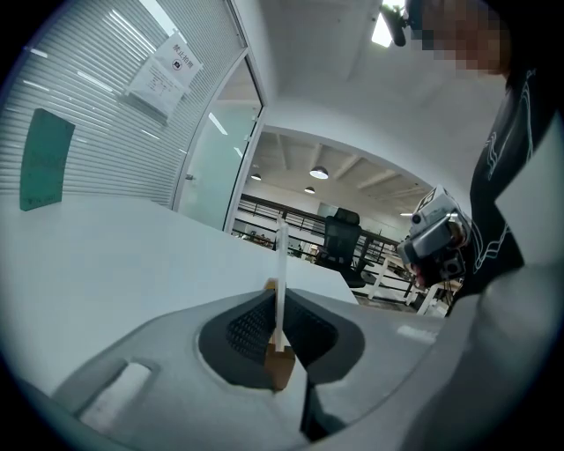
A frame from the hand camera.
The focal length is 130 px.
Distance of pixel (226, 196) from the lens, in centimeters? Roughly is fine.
roughly 180 centimeters

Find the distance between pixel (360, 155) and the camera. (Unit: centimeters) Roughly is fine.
roughly 184 centimeters

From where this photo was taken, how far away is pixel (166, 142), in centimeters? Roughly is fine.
roughly 60 centimeters

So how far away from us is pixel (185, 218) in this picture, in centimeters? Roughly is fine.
roughly 50 centimeters

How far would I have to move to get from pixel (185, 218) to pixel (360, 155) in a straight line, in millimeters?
roughly 2433 millimeters

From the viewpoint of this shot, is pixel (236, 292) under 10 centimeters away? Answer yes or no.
no

